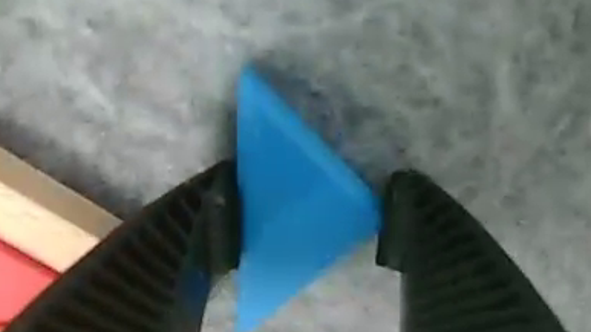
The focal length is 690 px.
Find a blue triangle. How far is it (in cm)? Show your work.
Position in the image: (291, 201)
Opposite edges: (240, 201), (376, 202)
Size in the image = sqrt((376 - 240)^2 + (202 - 201)^2) = 136 px
Actual size: about 2.3 cm
Distance from the camera = focal length * actual size / size in the image = 690 * 2.3 / 136 = 11.7 cm
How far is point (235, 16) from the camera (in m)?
0.111
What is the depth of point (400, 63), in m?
0.113
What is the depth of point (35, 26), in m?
0.111
